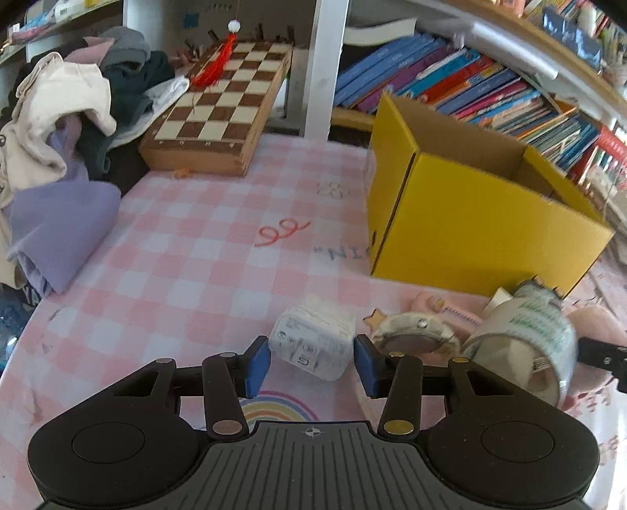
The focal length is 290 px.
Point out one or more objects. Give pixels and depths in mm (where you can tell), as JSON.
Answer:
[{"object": "wooden chessboard", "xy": [223, 118], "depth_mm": 315}, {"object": "clear tape roll", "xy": [525, 345]}, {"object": "white charger plug", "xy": [314, 345], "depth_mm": 141}, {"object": "wristwatch", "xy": [414, 339], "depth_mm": 172}]

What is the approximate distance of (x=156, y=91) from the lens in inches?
13.10

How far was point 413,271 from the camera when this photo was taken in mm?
240

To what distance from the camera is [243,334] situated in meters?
0.197

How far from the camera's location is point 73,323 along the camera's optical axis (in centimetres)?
17.3

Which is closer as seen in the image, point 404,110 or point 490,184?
point 490,184

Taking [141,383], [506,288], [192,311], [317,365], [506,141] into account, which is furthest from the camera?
[506,141]

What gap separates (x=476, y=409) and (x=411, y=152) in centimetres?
16.2

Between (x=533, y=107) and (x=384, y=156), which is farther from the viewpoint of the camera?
(x=533, y=107)

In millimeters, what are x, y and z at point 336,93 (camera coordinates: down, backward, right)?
(-328, -468, 40)

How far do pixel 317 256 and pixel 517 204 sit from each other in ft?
0.575

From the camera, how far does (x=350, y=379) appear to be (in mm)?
183

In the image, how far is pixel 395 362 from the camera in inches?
4.00

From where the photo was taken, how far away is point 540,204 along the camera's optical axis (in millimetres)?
170

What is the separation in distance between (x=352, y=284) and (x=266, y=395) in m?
0.117

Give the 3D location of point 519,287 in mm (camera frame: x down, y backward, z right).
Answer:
(16, -229, 195)

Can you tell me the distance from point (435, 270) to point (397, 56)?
419mm

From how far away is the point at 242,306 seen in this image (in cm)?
21.3
